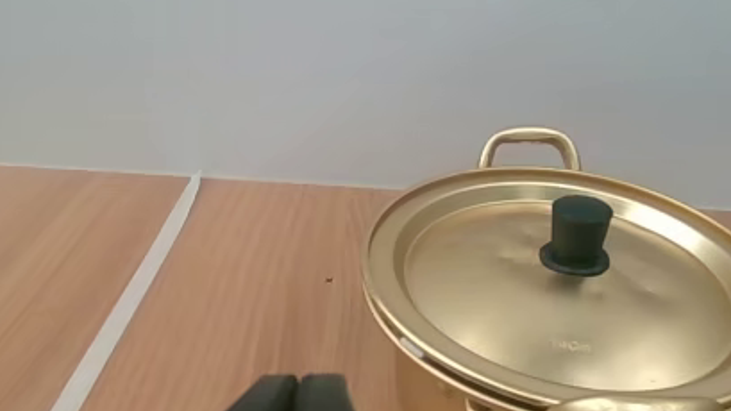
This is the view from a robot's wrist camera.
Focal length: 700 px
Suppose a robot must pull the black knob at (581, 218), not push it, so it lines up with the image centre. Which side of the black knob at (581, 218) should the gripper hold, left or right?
left

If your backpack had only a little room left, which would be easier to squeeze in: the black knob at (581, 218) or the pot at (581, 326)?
the black knob

